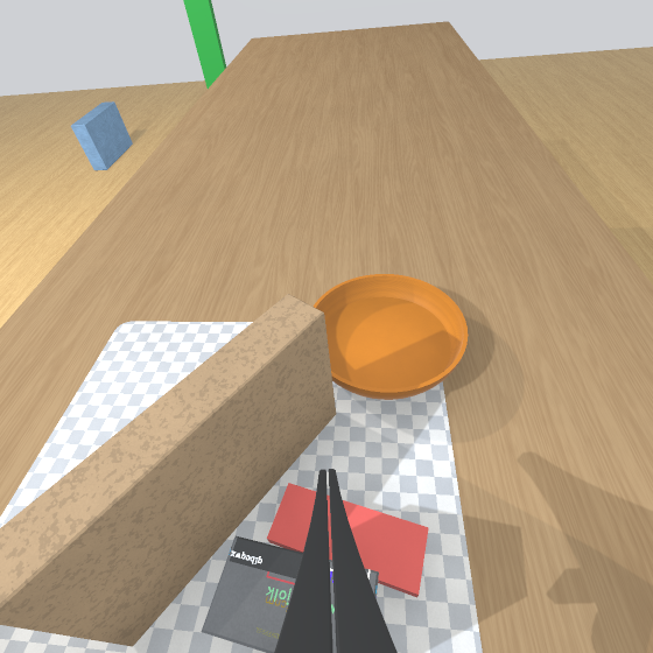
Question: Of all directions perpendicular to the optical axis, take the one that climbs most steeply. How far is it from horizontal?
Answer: approx. 43°

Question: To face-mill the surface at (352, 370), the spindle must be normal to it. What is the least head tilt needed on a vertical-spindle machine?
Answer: approx. 0°

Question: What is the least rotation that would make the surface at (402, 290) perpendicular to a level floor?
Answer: approx. 23°

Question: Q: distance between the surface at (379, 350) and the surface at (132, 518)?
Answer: approx. 0.198 m

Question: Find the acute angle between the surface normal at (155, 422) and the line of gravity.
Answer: approx. 0°

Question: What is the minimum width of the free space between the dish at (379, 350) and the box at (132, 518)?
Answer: approx. 0.011 m

